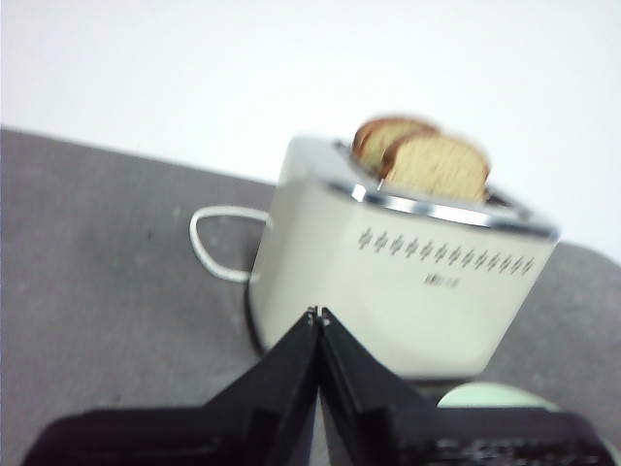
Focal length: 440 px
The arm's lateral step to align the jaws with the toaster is 8.7 centimetres to the right.
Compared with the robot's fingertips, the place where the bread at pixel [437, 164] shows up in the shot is higher.
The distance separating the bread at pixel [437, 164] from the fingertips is 27.3 centimetres.
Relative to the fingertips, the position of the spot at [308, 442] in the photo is lower.
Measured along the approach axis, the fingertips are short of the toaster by 20.6 centimetres.
